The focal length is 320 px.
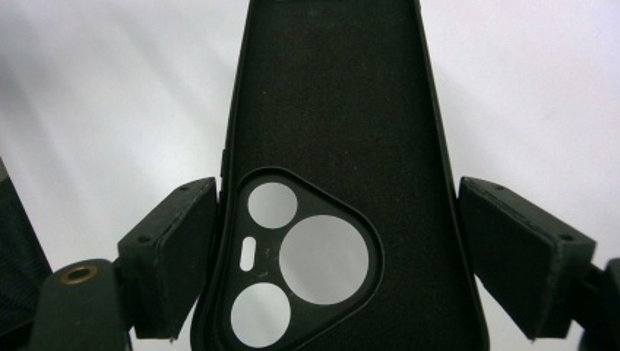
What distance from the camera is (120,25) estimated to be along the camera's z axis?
0.815ft

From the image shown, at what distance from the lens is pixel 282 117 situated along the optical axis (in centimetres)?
10.2

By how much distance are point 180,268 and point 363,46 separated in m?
0.097

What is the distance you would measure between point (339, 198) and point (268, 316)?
10.9cm

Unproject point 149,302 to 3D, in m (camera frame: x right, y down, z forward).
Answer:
(-0.031, 0.025, 0.061)

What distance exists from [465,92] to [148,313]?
0.240 m

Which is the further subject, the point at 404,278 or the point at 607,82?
the point at 607,82

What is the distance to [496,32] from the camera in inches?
10.10

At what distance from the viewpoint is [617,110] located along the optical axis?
22.9 cm

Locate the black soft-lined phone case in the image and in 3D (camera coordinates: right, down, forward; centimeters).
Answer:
(332,125), at (0.7, -1.6, 10.1)

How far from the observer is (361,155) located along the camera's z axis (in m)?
0.096

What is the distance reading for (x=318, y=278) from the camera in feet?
0.583

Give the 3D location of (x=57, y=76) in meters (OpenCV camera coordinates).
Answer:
(-0.182, -0.071, 0.228)

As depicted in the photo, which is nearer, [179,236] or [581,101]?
[179,236]

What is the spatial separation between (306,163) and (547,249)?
0.061 metres

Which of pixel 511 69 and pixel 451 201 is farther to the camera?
pixel 511 69

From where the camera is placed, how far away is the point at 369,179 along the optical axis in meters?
0.093

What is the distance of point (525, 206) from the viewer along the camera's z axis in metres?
0.073
